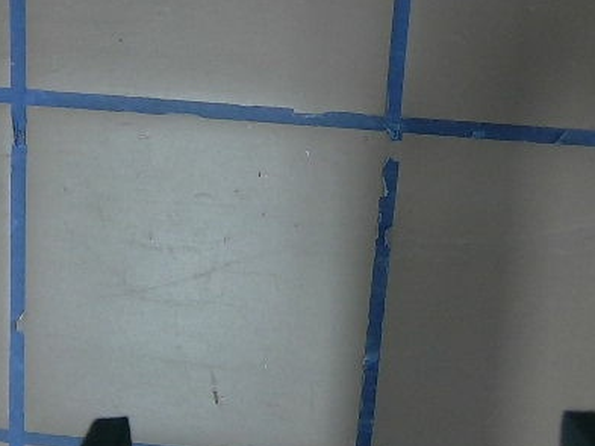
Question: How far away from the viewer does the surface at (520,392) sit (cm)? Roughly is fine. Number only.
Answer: 48

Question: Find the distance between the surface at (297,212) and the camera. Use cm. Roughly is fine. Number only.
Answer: 45

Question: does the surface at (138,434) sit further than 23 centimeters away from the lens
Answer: Yes.

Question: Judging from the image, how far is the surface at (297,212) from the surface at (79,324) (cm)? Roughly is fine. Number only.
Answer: 17

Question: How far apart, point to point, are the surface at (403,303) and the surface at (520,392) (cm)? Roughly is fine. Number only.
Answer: 10

